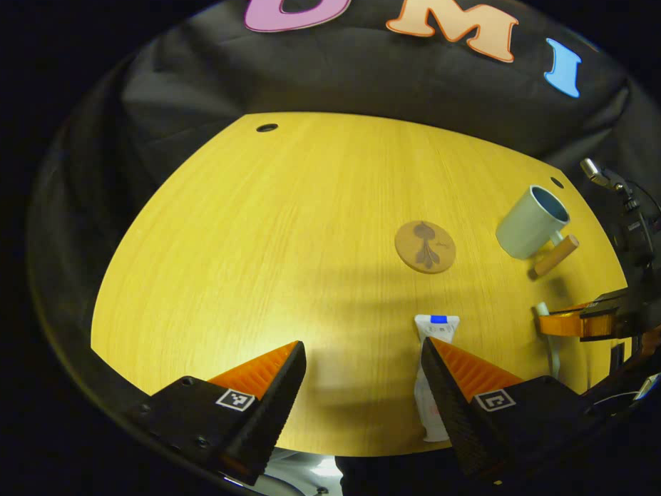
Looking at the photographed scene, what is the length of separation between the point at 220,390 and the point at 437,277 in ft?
0.809

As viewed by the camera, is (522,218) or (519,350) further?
(522,218)

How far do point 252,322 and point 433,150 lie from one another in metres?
0.495

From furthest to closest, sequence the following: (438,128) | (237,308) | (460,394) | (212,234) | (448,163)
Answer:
(438,128) → (448,163) → (212,234) → (237,308) → (460,394)

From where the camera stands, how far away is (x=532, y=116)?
14.12 inches

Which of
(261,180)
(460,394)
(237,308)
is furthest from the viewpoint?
(261,180)

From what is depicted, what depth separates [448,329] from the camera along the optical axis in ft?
0.623

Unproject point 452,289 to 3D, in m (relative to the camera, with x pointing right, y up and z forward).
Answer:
(0.140, -0.055, 0.234)

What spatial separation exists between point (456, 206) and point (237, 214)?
0.330 metres

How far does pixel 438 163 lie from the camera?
0.391 m

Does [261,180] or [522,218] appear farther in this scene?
[261,180]

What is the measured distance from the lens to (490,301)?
0.729 feet

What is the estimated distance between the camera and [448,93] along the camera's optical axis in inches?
15.78

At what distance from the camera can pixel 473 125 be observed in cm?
46.7

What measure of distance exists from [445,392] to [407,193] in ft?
1.029

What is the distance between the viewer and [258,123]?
0.477 m

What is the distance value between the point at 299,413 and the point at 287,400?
103 millimetres

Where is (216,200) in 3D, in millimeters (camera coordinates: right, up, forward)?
(-176, 80, 312)

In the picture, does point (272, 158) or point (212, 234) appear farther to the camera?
point (272, 158)

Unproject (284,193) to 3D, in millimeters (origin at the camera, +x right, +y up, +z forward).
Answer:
(-69, 88, 319)

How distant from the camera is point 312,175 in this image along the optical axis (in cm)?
34.4

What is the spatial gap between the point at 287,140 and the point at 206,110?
0.344 m

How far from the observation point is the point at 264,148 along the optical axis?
0.396 m
